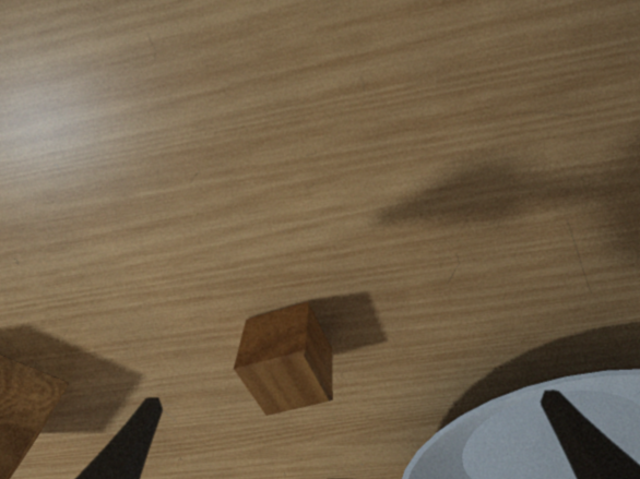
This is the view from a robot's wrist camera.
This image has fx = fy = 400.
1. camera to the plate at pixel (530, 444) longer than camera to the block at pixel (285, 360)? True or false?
true
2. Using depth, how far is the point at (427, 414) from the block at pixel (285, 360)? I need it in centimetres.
10 centimetres
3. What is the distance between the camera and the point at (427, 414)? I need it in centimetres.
20 centimetres
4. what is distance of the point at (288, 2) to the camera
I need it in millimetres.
110 millimetres
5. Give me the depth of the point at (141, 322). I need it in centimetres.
17 centimetres
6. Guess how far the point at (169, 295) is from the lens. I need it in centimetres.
17 centimetres
